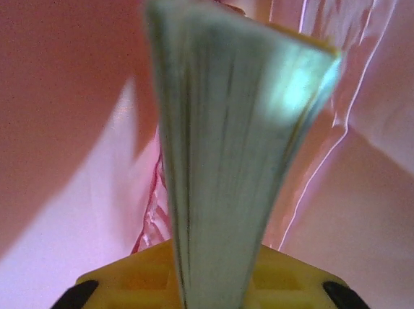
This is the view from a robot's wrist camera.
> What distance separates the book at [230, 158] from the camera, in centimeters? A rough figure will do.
5 cm
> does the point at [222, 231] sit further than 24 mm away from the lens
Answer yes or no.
yes
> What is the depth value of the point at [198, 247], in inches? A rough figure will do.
2 in
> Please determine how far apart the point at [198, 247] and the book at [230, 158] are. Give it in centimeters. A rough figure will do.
2 cm
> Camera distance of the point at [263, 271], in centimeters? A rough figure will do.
7 cm
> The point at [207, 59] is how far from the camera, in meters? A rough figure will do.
0.05 m
